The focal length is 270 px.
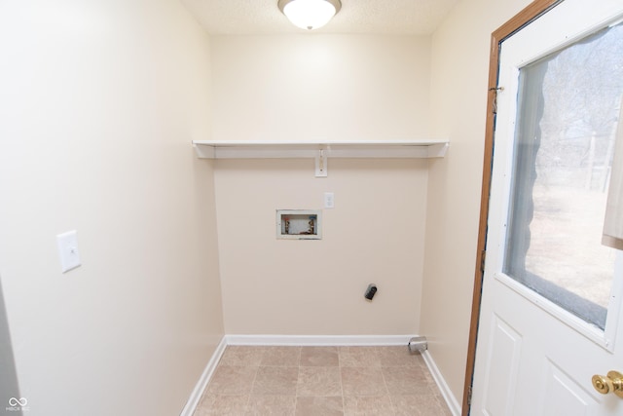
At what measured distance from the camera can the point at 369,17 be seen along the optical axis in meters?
1.76

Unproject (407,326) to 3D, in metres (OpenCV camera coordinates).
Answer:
(0.82, 1.01, 2.31)

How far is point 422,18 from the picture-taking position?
5.82 feet

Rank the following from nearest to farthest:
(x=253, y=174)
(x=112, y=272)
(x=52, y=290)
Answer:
(x=52, y=290) < (x=112, y=272) < (x=253, y=174)

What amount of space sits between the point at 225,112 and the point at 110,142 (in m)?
1.18

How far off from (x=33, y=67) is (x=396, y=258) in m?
2.22

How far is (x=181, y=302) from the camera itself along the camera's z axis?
1592 millimetres

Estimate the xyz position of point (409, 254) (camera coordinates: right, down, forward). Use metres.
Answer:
(0.80, 0.38, 2.21)

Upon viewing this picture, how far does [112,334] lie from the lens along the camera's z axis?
105 centimetres

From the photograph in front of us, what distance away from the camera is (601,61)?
2.69 feet

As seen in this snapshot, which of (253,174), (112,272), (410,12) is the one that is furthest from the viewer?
(253,174)

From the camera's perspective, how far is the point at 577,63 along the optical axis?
89 centimetres

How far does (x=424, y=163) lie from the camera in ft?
6.91

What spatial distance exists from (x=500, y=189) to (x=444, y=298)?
3.02 ft

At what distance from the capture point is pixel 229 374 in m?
2.00

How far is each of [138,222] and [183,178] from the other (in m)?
0.49

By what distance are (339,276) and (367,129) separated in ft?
3.96

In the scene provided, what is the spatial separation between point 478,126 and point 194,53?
5.79 feet

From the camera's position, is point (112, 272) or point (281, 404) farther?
point (281, 404)

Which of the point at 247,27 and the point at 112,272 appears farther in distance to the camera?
the point at 247,27

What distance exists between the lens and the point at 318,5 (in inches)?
59.1

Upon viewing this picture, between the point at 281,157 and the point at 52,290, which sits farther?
the point at 281,157

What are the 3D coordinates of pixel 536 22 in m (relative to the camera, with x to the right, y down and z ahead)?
(0.84, -0.69, 1.01)
